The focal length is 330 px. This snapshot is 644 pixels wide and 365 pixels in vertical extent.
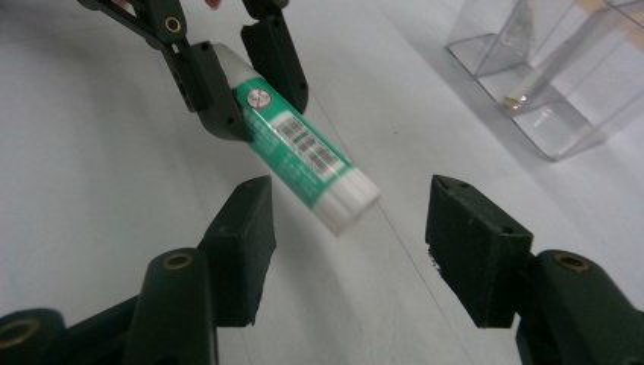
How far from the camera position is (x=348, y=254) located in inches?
6.83

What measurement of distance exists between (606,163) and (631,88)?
0.254 ft

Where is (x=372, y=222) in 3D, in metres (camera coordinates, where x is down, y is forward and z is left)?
(0.023, 0.184, -0.029)

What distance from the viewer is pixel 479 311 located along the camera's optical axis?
75 millimetres

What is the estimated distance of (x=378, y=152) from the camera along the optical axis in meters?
0.210

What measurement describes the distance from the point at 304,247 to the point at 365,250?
32mm

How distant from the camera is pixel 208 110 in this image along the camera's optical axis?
12.4cm

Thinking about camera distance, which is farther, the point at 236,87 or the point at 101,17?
the point at 101,17

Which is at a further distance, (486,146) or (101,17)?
(101,17)

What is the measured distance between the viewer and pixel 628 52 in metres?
0.159

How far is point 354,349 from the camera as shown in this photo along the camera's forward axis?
150 millimetres

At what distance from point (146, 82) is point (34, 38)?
94 mm

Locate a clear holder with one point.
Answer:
(547, 84)

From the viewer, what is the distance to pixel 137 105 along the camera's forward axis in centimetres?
21.2

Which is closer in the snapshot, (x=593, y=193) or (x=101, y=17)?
(x=593, y=193)

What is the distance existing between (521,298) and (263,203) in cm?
6.3

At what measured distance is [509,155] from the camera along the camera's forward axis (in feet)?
0.713

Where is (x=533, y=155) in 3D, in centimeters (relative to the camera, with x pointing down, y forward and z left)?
(-1.7, 21.9, -14.2)
